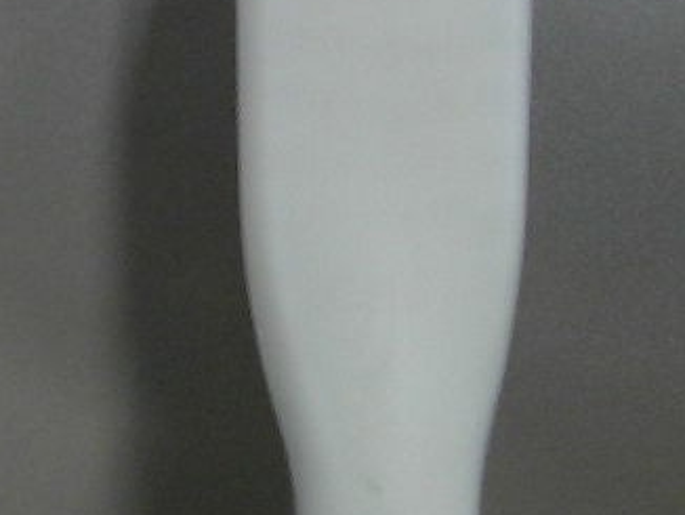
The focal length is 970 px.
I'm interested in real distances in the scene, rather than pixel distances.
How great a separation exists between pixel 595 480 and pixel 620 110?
3.34 inches

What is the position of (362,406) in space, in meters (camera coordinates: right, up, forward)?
(0.003, -0.019, 0.130)

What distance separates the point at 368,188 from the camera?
0.128 metres

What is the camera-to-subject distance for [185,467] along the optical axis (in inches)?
9.03

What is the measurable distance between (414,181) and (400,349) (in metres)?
0.022

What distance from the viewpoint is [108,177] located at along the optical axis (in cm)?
22.5

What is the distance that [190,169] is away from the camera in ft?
0.738

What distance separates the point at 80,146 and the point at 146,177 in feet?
0.056

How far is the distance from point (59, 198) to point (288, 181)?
0.374 ft

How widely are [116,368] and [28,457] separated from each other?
29 mm

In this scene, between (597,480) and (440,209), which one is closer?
(440,209)

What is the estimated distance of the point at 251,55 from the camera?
130 mm

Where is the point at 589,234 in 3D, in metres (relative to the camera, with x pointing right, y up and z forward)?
(0.057, 0.006, 0.228)

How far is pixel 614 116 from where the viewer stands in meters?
0.226

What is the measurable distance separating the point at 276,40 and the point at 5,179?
121mm

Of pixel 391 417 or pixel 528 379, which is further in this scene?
pixel 528 379

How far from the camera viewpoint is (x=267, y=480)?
0.230 metres

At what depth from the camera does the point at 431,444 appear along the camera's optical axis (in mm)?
131

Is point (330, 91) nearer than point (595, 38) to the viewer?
Yes

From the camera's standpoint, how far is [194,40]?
0.731ft

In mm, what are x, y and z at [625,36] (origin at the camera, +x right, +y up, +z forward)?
(65, 51, 225)
